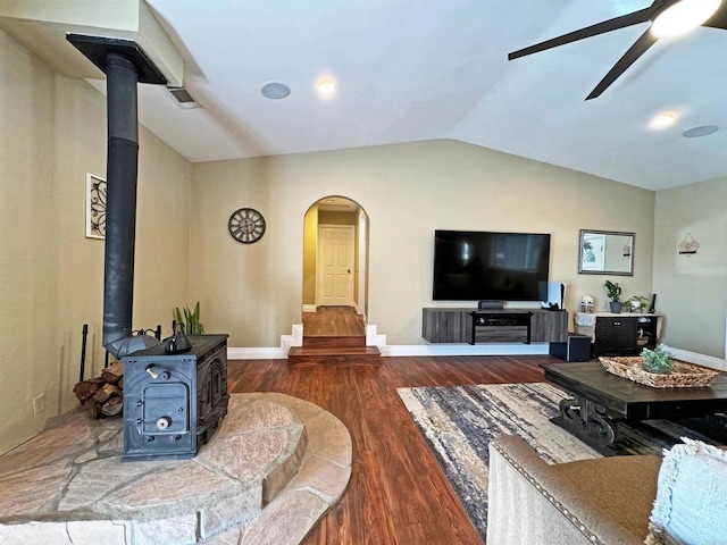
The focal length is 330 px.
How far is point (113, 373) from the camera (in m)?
2.483
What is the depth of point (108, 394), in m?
2.339
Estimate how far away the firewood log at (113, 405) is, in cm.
233.2
